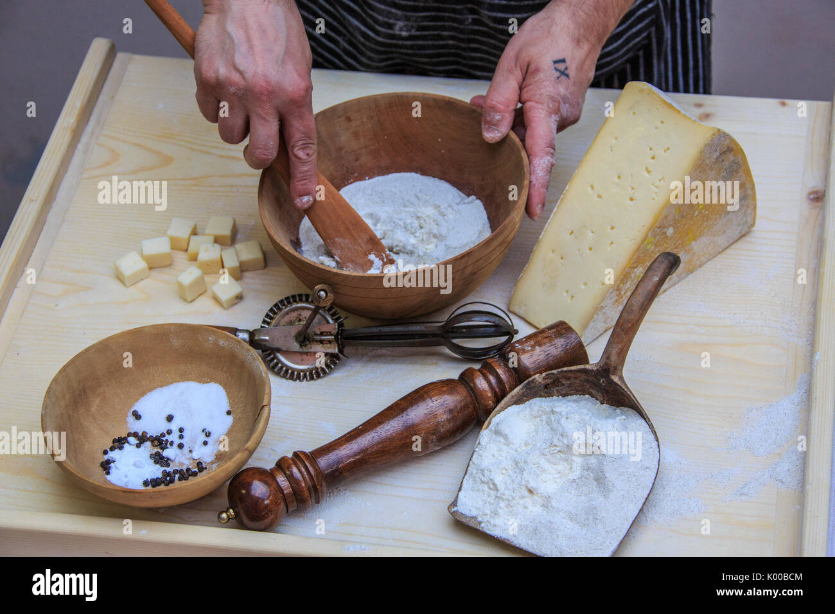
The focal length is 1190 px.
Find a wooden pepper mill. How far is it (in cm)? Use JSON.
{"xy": [398, 429], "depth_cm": 90.0}
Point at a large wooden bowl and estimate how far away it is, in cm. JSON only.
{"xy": [398, 152], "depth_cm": 105.9}
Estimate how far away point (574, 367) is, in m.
0.928
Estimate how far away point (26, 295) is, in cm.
102.1
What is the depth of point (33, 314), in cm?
101.0
